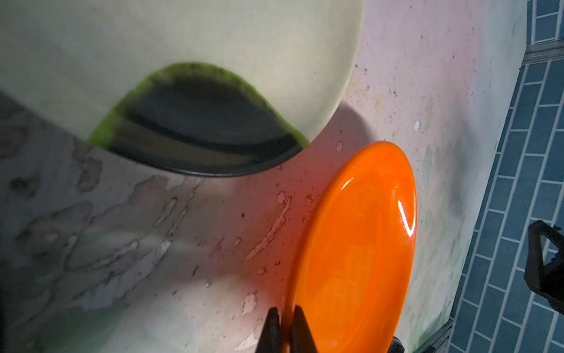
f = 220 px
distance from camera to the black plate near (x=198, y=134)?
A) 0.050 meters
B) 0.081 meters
B) 0.081 meters
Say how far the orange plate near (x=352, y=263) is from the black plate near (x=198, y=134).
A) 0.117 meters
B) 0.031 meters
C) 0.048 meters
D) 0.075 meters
A) 0.117 meters
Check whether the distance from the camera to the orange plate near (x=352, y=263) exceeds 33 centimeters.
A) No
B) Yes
A) No
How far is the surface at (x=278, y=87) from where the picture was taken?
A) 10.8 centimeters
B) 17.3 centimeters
A) 10.8 centimeters
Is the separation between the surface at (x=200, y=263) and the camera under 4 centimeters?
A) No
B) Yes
A) No
